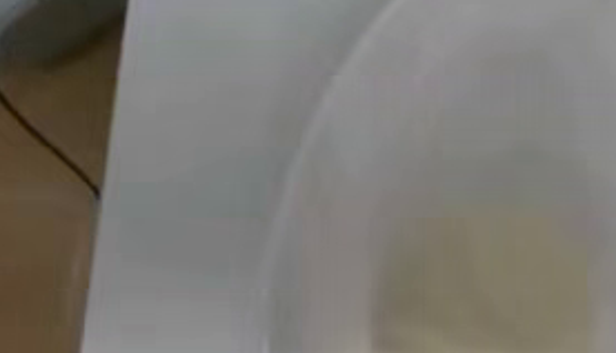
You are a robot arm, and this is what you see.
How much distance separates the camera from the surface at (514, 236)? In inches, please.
10 in, roughly.
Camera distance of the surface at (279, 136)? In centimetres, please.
It's about 27 cm away.
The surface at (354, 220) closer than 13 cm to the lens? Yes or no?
No.
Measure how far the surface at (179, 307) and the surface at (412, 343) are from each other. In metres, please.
Around 0.08 m, point to point.
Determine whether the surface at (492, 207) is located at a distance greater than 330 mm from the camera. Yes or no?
No.
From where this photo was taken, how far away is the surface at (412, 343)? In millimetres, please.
About 259 mm from the camera.
